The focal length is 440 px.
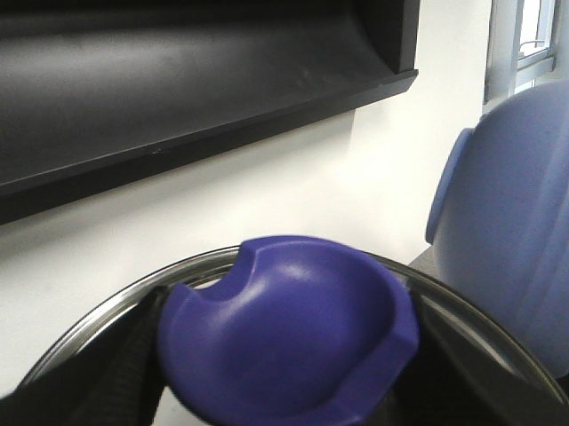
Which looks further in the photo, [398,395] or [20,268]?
[20,268]

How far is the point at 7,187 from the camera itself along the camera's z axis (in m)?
0.212

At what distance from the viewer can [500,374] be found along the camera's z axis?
0.253 feet

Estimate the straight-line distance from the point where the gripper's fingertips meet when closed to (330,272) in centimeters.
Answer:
1.8

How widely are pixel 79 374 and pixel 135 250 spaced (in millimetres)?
288

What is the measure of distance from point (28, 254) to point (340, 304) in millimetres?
259

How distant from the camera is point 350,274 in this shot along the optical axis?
11.0cm

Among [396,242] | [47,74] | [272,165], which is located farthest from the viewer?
[396,242]

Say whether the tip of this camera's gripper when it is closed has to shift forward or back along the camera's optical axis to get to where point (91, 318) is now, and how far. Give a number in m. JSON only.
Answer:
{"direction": "forward", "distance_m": 0.040}

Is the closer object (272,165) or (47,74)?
(47,74)

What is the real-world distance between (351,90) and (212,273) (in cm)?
27.5

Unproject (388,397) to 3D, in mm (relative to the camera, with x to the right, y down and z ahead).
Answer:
(23, 45, 98)

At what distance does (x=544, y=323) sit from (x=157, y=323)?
150 millimetres

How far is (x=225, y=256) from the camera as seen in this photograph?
0.588 feet

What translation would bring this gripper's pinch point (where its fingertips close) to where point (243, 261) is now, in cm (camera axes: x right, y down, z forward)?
(-1.1, -1.5, 0.2)

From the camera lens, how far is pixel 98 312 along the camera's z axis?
15.8cm

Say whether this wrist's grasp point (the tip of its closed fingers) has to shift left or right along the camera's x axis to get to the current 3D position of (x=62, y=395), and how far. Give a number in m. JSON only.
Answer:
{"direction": "left", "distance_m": 0.032}

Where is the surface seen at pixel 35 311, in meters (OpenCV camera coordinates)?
(-0.169, 0.079, 0.300)

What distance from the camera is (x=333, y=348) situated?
98 millimetres

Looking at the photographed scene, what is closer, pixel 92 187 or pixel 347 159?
pixel 92 187

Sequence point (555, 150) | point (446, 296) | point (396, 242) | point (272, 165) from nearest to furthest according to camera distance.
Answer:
point (446, 296), point (555, 150), point (272, 165), point (396, 242)

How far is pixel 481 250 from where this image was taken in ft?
0.634

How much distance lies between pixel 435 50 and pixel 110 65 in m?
0.498

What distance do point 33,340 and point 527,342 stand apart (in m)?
0.299

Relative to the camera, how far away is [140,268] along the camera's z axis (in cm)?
35.3

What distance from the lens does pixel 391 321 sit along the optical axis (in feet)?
0.319

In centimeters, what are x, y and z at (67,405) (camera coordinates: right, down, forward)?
(-3.1, 3.0, 6.2)
